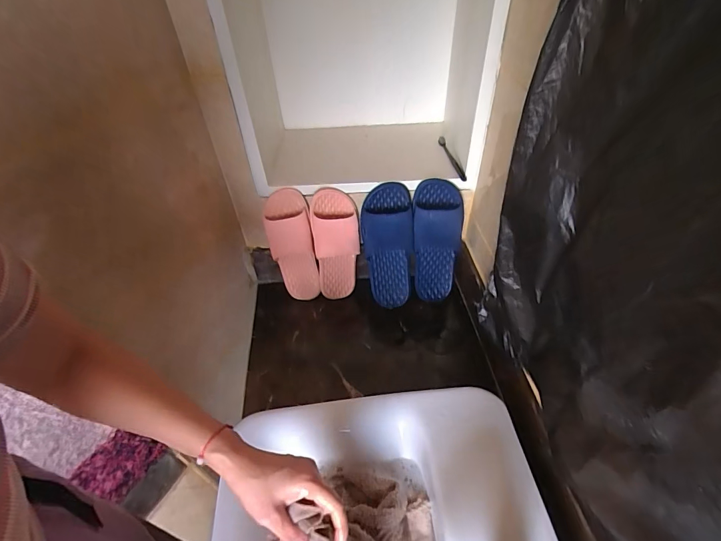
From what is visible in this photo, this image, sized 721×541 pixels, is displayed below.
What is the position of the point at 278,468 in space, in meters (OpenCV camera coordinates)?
(-0.087, 0.212, 0.411)

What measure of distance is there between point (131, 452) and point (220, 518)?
97.9 cm

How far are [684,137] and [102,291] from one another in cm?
81.4

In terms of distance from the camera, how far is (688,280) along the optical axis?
0.260 m

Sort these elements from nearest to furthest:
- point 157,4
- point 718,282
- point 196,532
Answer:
point 718,282 → point 157,4 → point 196,532

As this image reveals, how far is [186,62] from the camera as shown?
2.103ft

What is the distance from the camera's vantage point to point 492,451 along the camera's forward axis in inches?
22.17

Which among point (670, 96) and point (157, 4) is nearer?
point (670, 96)

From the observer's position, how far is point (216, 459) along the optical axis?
400 millimetres

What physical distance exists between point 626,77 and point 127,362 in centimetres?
54.2

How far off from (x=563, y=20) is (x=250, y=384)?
2.421ft

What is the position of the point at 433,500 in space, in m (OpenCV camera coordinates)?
(0.106, 0.334, 0.557)

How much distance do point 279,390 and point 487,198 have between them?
1.883 ft

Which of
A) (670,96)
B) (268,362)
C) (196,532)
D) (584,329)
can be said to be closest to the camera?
(670,96)

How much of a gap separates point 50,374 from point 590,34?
59.0 cm

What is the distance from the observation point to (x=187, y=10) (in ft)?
1.991

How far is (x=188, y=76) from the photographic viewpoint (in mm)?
644

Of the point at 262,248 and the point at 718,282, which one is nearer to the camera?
the point at 718,282

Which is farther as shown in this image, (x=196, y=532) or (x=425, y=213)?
(x=196, y=532)

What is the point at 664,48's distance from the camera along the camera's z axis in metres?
0.287

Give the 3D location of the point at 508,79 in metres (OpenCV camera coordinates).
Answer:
(0.242, -0.313, 0.628)

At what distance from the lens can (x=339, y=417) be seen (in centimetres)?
62.1

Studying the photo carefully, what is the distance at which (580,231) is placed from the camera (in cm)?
39.4
